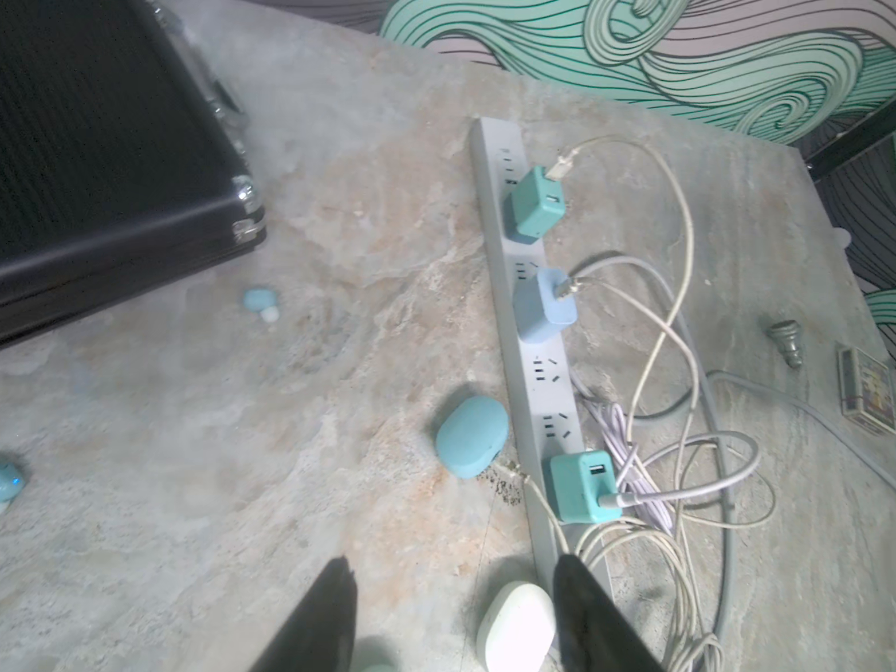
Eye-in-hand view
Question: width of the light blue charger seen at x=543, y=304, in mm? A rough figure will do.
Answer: 47

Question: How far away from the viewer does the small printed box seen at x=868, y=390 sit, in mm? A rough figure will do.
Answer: 464

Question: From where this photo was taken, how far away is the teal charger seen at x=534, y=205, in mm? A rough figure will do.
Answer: 306

